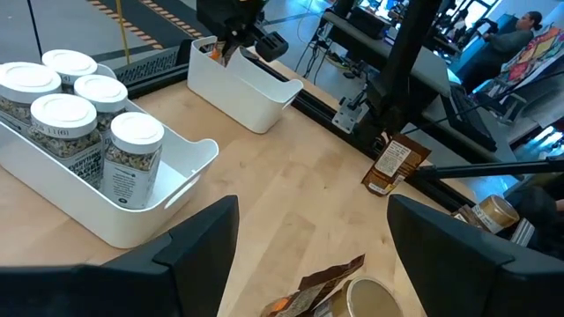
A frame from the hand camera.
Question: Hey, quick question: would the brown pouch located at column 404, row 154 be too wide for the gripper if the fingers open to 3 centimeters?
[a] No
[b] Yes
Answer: b

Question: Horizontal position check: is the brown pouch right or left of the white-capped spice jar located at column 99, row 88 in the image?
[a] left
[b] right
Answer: b

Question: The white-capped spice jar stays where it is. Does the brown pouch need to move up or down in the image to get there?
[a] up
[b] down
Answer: a

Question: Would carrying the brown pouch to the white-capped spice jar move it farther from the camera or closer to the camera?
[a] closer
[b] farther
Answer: a

